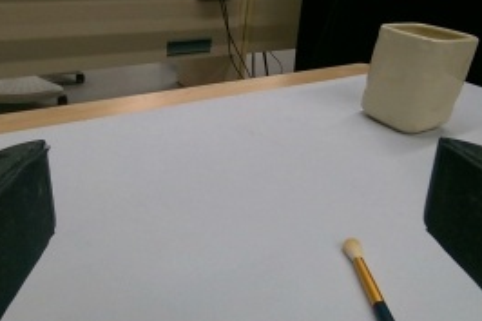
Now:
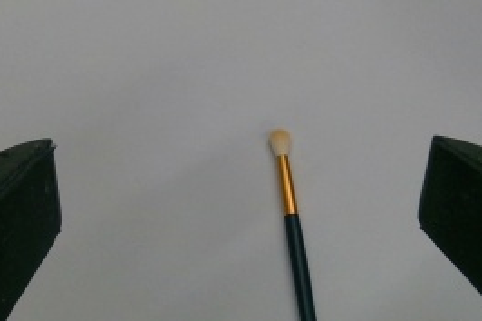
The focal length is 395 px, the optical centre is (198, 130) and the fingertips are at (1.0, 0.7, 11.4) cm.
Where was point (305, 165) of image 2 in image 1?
[379, 268]
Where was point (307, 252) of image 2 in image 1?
out of view
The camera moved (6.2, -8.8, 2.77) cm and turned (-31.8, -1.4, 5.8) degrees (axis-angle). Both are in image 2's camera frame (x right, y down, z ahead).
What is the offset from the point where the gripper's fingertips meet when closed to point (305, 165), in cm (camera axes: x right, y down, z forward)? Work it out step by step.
Match in image 1: (379, 268)
Lens distortion: small
With the camera's turn undone = (379, 268) rotated by (31.8, 1.4, -5.8) degrees = (389, 23)
Parallax in y = 23 - 165 = -142 px
Pixels from centre = 23 - 130 = -107 px
Depth = (focal length × move down - pixels from centre × move ahead) / parallax = (395 × (-8.8) - (-107) × 2.77) / (-142) = (-3476 - (-296.39)) / (-142) = -3179.61 / (-142) = 22.4 cm
Right of the camera = (x - centre x) × depth / focal length = (305 - 198) × 22.4 / 395 = 6.1 cm
Down from the camera = (y - centre y) × depth / focal length = (165 - 130) × 22.4 / 395 = 2.0 cm
Offset = (right, down, depth) - fingertips = (6.1, 2.0, 22.4) - (1.0, 0.7, 11.4) = (5.1, 1.3, 11.0) cm
Would closing now pinch that exact spot? no
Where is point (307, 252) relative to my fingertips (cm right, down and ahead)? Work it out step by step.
Match in image 1: out of view, so can't triangulate
Estimated depth ≈ 19.9 cm
Right of the camera = (x - centre x) × depth / focal length = (307 - 198) × 19.9 / 395 = 5.5 cm
Down from the camera = (y - centre y) × depth / focal length = (252 - 130) × 19.9 / 395 = 6.1 cm
Offset = (right, down, depth) - fingertips = (5.5, 6.1, 19.9) - (1.0, 0.7, 11.4) = (4.5, 5.4, 8.5) cm
Would closing now pinch that exact spot? no
